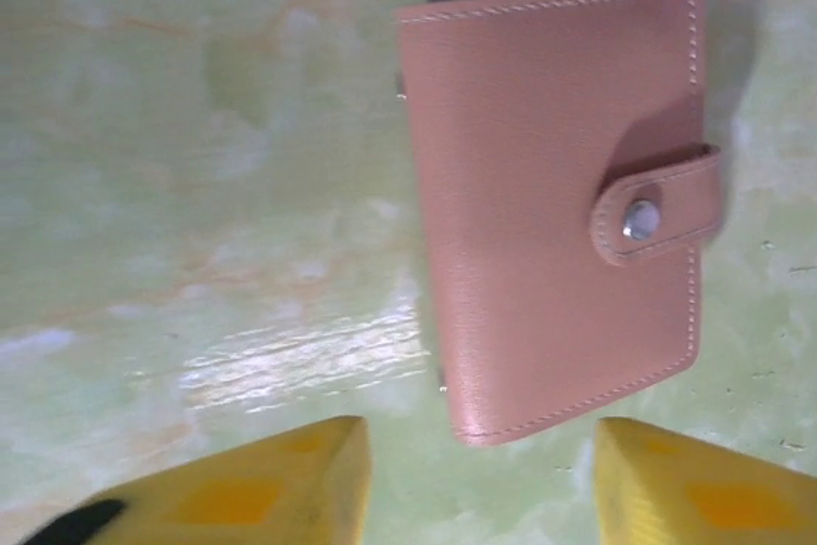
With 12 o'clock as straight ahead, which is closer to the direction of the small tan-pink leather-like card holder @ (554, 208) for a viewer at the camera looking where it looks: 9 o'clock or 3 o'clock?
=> 3 o'clock
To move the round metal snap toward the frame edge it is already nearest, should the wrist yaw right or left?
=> Left
